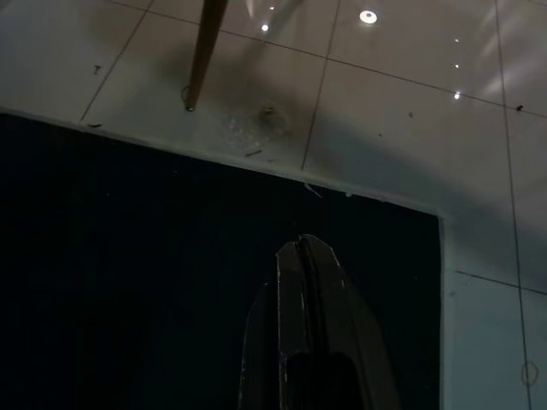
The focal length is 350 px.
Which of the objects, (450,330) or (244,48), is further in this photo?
(244,48)

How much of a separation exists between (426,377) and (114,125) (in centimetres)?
99.3

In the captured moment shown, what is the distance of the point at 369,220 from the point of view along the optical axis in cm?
93.4

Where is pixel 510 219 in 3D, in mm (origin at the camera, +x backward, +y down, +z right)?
(-1016, 48, 678)

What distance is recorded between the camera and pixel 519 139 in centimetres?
113.7

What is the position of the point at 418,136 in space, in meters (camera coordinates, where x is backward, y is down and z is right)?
(-1.075, -0.202, 0.436)

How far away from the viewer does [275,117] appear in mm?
1022

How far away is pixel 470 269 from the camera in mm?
937

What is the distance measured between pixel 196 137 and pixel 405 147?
612mm

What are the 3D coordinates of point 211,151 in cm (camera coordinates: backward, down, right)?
(-94.8, -13.7, -17.3)

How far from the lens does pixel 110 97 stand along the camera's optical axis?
0.97 meters

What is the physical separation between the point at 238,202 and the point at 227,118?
0.26 metres

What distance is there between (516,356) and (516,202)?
43.1 cm

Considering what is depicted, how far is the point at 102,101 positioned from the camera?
962 mm

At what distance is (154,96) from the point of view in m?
0.99

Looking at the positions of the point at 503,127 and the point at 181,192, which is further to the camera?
the point at 503,127

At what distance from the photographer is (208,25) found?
74.4 cm

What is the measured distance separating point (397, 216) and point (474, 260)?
24.1 cm

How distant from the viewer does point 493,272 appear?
94.7 centimetres

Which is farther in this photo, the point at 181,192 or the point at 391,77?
the point at 391,77

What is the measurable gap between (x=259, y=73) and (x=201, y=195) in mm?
449
